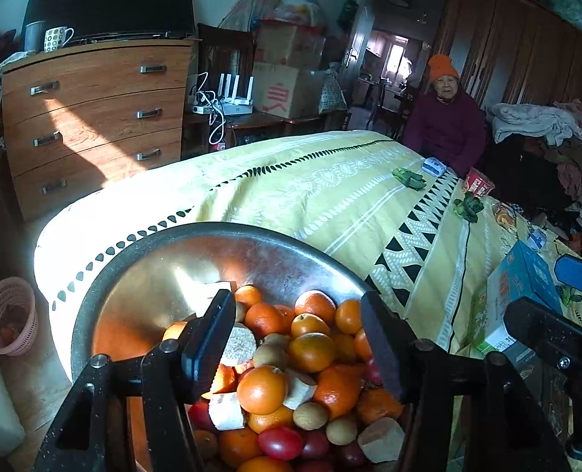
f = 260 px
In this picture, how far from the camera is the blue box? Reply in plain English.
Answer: Somewhere near 23.5 centimetres.
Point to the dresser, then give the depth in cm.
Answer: 95,117, 64.3 centimetres
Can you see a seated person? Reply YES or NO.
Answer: YES
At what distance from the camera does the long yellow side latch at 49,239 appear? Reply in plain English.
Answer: The camera can't see the long yellow side latch from here.
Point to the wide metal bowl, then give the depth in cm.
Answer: 217,232, 25.1 centimetres
